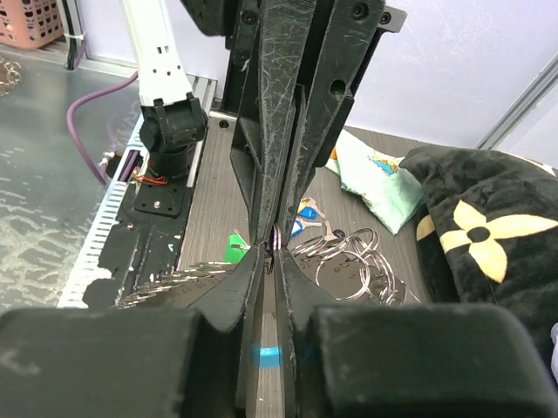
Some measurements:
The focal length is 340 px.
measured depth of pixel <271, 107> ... 152 millimeters
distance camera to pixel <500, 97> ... 814 millimeters
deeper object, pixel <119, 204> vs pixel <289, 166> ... pixel <119, 204>
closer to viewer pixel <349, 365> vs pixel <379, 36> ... pixel <349, 365>
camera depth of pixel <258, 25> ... 156 millimeters
